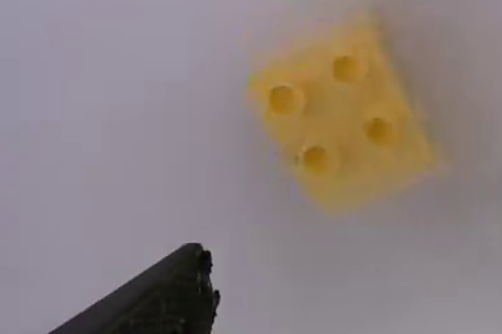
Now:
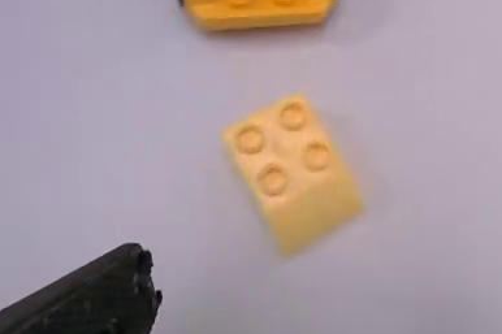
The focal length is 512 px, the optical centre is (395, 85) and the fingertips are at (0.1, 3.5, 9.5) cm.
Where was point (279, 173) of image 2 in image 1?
[325, 140]
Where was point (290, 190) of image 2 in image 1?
[339, 159]
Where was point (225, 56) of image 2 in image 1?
out of view
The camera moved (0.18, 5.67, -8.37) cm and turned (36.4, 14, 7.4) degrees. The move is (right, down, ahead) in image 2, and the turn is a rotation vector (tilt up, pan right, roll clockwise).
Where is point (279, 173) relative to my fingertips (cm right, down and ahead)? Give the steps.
Match in image 1: (325, 140)
Lens distortion: small
Without the rotation = (325, 140) rotated by (-36.4, -14, -7.4) degrees = (172, 607)
Disparity in y = 607 - 173 = 434 px
Pixels from centre = 607 - 85 = 522 px
Depth = (focal length * move down - pixels from centre * move ahead) / disparity = (512 * 5.67 - 522 * (-8.37)) / 434 = (2903.04 - (-4369.14)) / 434 = 7272.18 / 434 = 16.8 cm
Right of the camera = (x - centre x) * depth / focal length = (279 - 395) * 16.8 / 512 = -3.8 cm
Down from the camera = (y - centre y) * depth / focal length = (173 - 85) * 16.8 / 512 = 2.9 cm
Offset = (right, down, depth) - fingertips = (-3.8, 2.9, 16.8) - (0.1, 3.5, 9.5) = (-3.9, -0.6, 7.3) cm
If I closed now, would that point be between the fingertips? no
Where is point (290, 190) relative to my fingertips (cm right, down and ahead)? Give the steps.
Match in image 1: (339, 159)
Lens distortion: small
Without the rotation = (339, 159) rotated by (-36.4, -14, -7.4) degrees = (193, 639)
Disparity in y = 639 - 190 = 449 px
Pixels from centre = 639 - 85 = 554 px
Depth = (focal length * move down - pixels from centre * move ahead) / disparity = (512 * 5.67 - 554 * (-8.37)) / 449 = (2903.04 - (-4636.98)) / 449 = 7540.02 / 449 = 16.8 cm
Right of the camera = (x - centre x) * depth / focal length = (290 - 395) * 16.8 / 512 = -3.4 cm
Down from the camera = (y - centre y) * depth / focal length = (190 - 85) * 16.8 / 512 = 3.4 cm
Offset = (right, down, depth) - fingertips = (-3.4, 3.4, 16.8) - (0.1, 3.5, 9.5) = (-3.5, -0.1, 7.3) cm
If I closed now, would that point be between the fingertips? no
